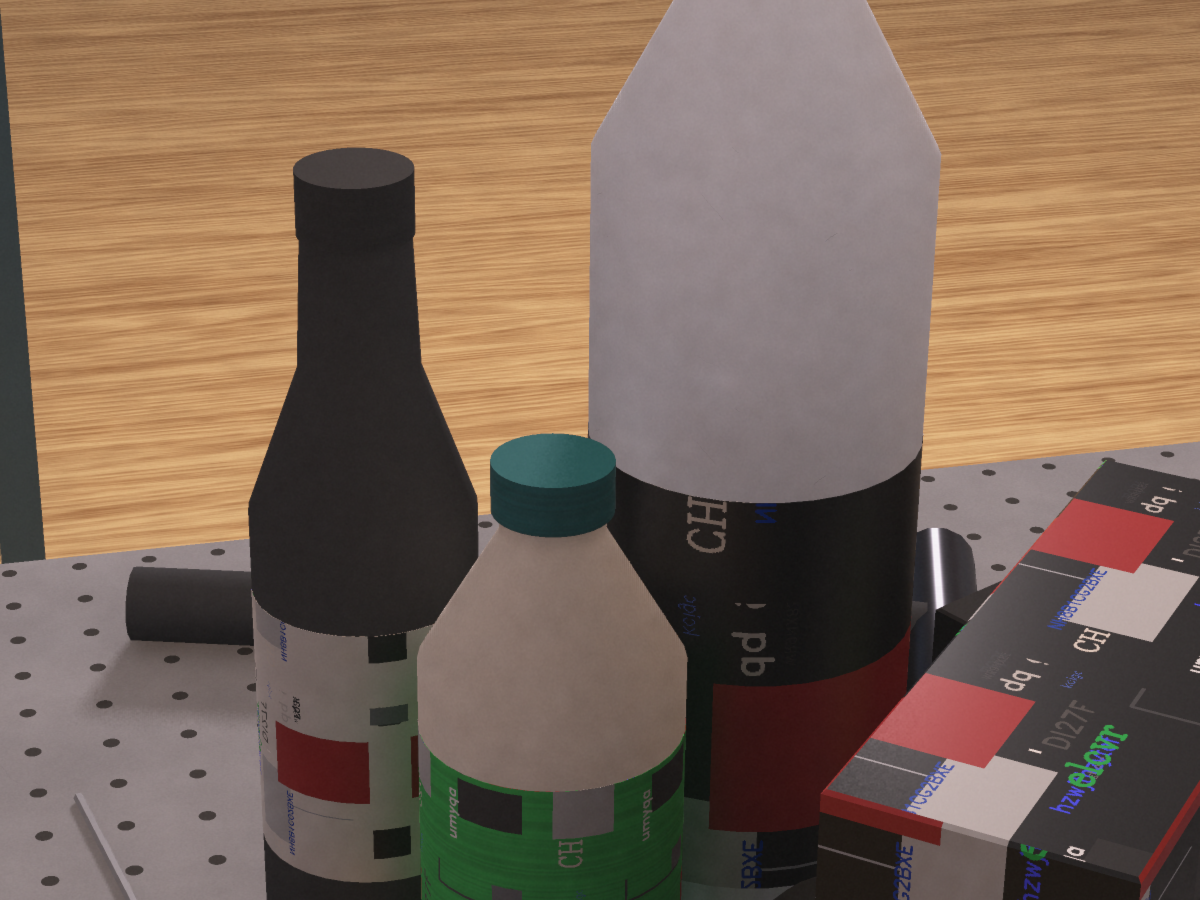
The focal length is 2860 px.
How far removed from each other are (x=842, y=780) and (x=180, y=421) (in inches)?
98.72

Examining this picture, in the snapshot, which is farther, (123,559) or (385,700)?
(123,559)

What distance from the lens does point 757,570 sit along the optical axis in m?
0.721

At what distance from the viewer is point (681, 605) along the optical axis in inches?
28.78

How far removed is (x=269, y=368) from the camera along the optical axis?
3.093 meters

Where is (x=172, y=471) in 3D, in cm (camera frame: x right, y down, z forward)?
(-42.8, 2.2, 286.2)

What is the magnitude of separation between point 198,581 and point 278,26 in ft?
10.966

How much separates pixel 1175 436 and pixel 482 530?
2.028m

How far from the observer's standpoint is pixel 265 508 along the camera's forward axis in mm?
733

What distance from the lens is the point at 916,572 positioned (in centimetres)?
96.0

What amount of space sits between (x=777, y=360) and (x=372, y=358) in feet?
0.333

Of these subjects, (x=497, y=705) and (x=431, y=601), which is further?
(x=431, y=601)

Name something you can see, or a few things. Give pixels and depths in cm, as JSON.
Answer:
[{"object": "bottle", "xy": [351, 545], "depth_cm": 72.1}]

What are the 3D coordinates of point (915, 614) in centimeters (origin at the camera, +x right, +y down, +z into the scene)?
(10.3, 5.4, 93.2)

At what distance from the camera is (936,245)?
344.1cm

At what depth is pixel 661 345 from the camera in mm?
704

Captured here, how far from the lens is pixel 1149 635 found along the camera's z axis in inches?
21.96
